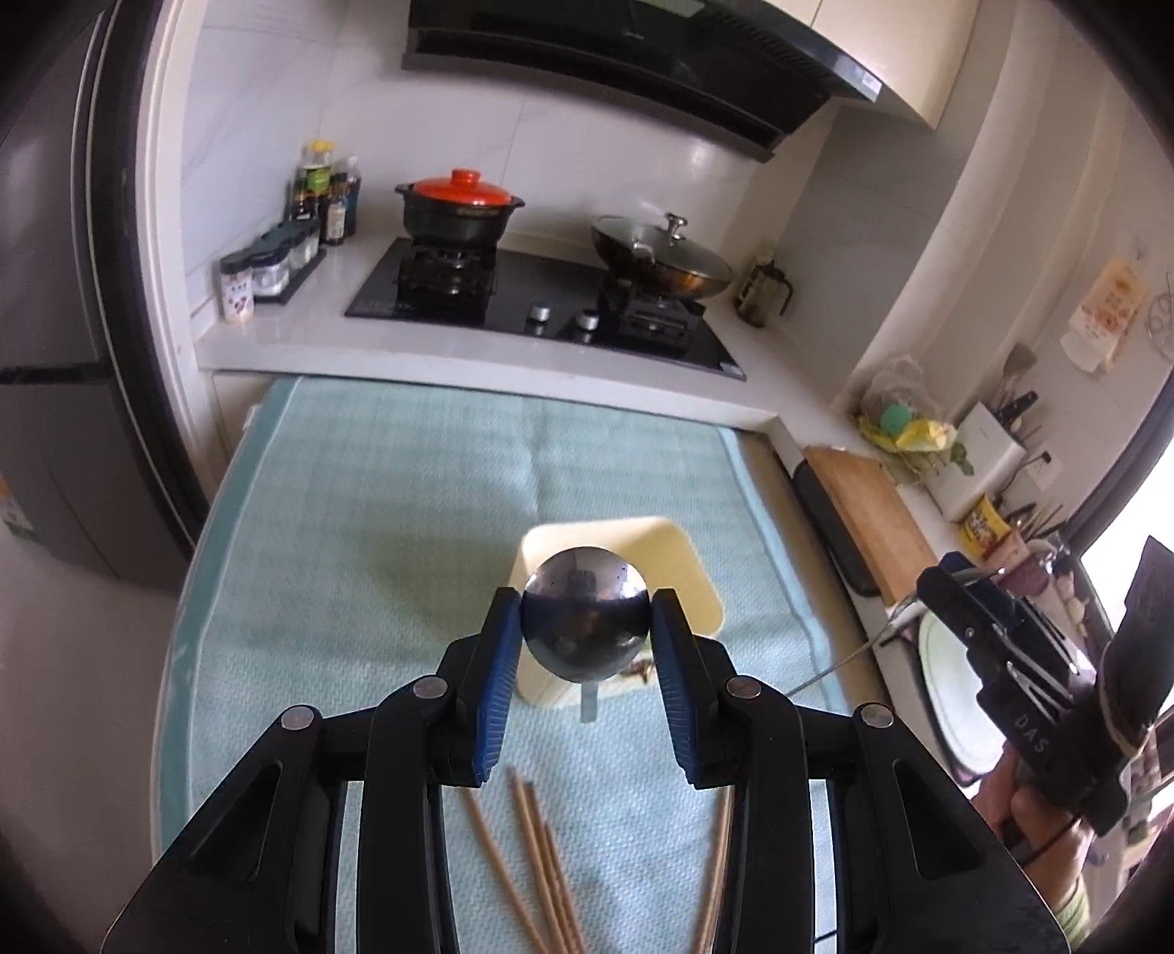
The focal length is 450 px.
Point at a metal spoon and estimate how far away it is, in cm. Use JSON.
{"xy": [585, 623], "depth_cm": 12.6}
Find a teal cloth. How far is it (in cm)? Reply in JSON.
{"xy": [412, 478], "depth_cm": 53.8}
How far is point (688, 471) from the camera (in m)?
0.705
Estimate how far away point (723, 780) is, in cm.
6.8
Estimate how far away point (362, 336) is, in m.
0.611
